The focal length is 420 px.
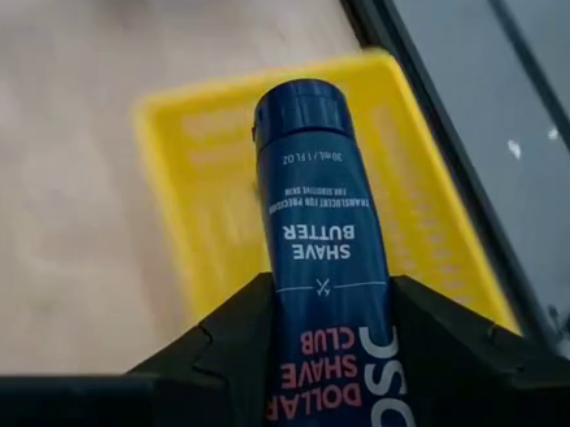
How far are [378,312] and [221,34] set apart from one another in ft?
0.66

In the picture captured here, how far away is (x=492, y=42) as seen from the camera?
3.275 feet

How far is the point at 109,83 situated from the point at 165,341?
5.24 inches

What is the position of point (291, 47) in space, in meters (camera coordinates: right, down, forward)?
(0.004, -0.096, 0.248)

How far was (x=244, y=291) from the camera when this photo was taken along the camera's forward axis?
94 millimetres

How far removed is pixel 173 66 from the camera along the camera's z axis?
229 mm

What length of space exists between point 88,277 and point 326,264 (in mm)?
139

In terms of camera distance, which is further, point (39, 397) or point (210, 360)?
point (210, 360)

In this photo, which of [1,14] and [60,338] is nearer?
[60,338]

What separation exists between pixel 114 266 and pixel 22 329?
45 millimetres

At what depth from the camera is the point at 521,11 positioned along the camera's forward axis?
103.5 centimetres

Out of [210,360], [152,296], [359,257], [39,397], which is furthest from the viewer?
[152,296]

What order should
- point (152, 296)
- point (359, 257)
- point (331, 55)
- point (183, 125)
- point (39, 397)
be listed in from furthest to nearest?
point (331, 55)
point (152, 296)
point (183, 125)
point (359, 257)
point (39, 397)

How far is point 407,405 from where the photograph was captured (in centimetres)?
8.3

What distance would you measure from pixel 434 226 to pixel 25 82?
20.6 cm

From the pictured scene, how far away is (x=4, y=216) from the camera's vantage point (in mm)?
191

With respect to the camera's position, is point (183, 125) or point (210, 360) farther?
point (183, 125)

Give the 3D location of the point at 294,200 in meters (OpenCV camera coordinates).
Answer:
(0.002, -0.003, 0.100)

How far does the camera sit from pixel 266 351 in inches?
3.34

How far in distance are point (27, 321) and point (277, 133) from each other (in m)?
0.15

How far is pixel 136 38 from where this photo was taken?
9.03 inches

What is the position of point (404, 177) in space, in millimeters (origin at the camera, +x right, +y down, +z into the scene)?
(52, -16, 185)

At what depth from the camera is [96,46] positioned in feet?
0.73
